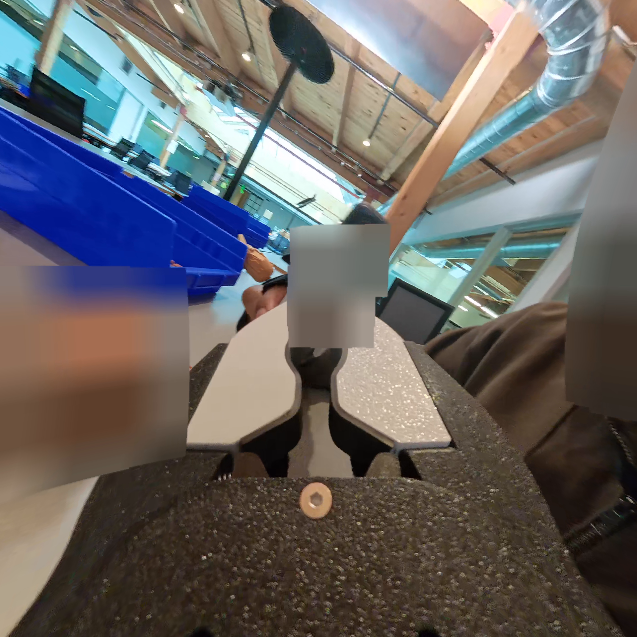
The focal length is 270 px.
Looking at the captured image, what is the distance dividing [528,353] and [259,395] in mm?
343

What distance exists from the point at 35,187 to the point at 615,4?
3.080 m

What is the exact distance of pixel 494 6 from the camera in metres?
1.667

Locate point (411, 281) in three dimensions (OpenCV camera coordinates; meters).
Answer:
(1.644, -0.645, 4.705)

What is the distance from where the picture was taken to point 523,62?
224.0cm

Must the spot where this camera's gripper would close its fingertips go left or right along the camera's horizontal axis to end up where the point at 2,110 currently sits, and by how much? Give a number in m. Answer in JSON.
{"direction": "left", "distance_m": 0.375}

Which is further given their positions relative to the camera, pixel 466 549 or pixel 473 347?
pixel 473 347

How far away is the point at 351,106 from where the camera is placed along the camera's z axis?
4.466 meters

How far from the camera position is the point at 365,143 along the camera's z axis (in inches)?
190.72

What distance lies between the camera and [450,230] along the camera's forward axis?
168.25 inches

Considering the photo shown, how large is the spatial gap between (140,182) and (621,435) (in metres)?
0.706

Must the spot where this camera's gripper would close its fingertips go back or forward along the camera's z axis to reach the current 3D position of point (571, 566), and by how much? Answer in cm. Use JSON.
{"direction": "back", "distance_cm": 9.9}

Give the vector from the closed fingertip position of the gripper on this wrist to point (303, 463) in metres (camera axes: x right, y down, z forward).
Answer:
(-0.012, 0.131, 0.080)

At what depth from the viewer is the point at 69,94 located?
8.007 ft

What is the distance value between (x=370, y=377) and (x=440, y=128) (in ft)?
7.914

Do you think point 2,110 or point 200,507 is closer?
point 200,507

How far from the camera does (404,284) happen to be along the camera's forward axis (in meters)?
1.045

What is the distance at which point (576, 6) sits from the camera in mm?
1283

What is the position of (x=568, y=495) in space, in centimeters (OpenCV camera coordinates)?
(19.6, 13.9, 21.0)

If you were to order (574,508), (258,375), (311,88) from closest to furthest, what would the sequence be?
1. (258,375)
2. (574,508)
3. (311,88)

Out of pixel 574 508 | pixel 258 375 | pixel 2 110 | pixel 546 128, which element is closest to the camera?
pixel 258 375

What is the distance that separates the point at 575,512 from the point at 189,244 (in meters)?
0.592

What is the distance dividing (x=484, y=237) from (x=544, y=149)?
1594 millimetres

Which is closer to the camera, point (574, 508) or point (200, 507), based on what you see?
point (200, 507)

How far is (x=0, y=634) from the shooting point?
83mm

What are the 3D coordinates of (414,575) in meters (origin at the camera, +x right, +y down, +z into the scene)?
(0.015, 0.039, 0.041)

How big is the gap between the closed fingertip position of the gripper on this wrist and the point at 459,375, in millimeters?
308
